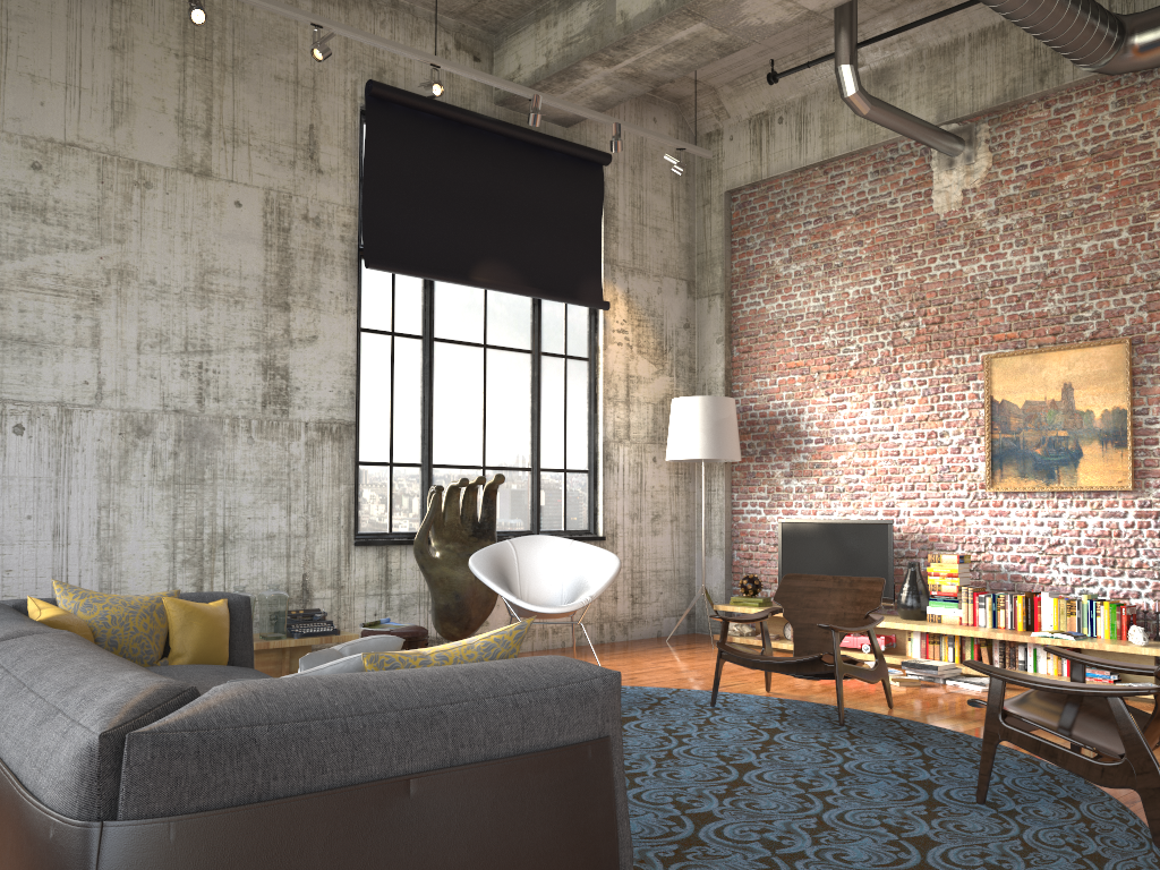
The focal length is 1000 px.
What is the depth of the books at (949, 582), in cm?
778.8
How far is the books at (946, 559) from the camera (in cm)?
780.1
